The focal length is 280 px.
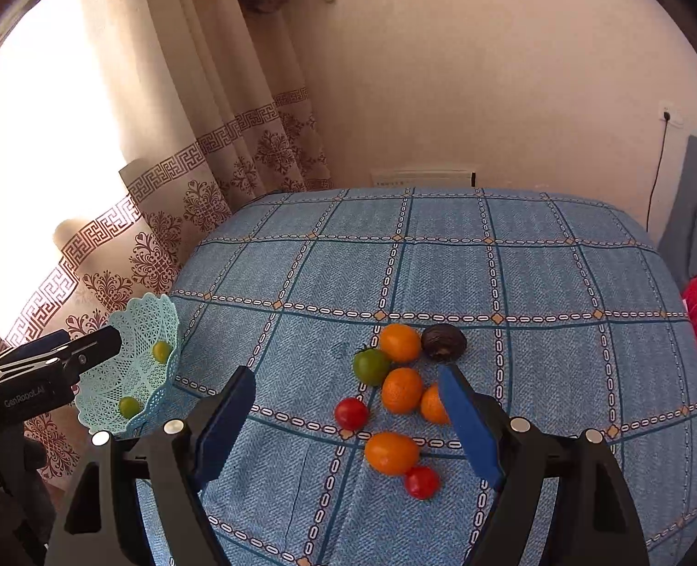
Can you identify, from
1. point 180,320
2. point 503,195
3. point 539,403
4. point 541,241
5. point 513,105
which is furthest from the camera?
point 513,105

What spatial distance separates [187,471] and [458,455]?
207 millimetres

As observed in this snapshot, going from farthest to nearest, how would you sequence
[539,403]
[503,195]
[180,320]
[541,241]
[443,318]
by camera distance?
1. [503,195]
2. [180,320]
3. [541,241]
4. [443,318]
5. [539,403]

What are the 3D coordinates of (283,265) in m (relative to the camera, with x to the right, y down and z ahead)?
(-0.090, -0.024, 0.387)

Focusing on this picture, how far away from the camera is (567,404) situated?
0.179 m

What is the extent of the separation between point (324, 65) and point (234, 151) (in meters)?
0.547

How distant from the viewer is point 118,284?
0.415 m

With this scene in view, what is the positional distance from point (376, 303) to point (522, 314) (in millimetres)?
163

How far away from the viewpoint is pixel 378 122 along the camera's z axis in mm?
931

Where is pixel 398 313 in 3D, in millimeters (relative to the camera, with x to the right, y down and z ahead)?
(54, 32, 299)

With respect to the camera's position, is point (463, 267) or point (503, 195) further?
point (503, 195)

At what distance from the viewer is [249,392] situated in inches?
4.01

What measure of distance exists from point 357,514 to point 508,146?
1.125m

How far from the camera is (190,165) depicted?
18.61 inches

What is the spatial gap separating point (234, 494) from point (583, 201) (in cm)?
64.5

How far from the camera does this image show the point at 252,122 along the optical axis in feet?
2.125

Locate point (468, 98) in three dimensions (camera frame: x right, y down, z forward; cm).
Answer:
(41.5, -64.1, 76.5)

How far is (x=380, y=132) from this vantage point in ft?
3.149

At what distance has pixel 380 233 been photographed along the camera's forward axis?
40.3 cm

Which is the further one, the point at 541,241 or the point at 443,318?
the point at 541,241

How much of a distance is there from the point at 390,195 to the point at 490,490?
0.452 meters

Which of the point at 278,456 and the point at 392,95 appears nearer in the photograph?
the point at 278,456

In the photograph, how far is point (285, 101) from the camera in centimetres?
86.0
